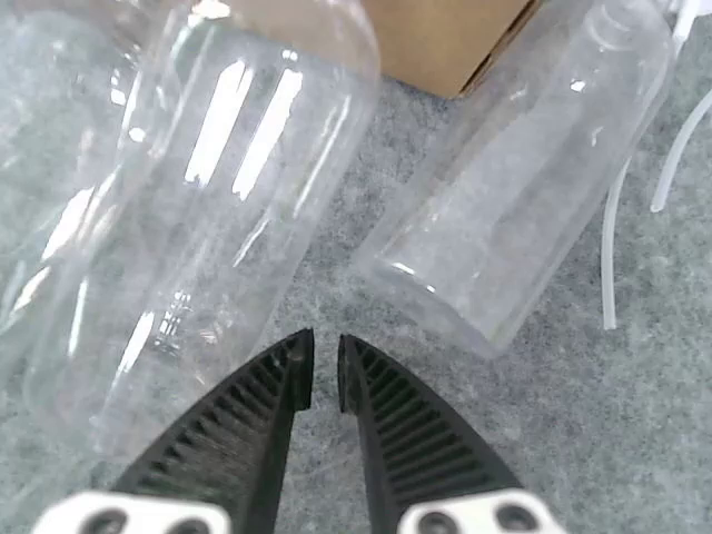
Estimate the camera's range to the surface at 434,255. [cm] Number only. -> 14.4
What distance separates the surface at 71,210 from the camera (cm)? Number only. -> 18.3
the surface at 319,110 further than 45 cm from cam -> no
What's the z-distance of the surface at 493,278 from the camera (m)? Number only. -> 0.145
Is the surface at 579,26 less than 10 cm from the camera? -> no
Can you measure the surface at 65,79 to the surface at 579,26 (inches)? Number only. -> 7.1
